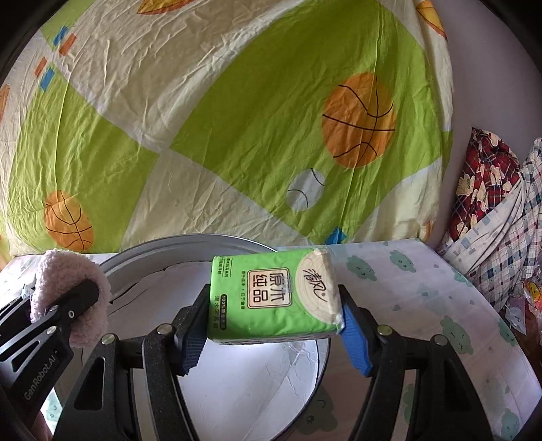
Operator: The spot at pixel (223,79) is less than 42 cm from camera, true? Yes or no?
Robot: Yes
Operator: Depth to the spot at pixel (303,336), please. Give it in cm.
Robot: 9.0 cm
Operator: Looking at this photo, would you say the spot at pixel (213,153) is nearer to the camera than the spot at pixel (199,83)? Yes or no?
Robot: No
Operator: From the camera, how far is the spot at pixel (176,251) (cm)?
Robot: 26.4 cm
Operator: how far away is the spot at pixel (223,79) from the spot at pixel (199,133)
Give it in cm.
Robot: 8.3 cm
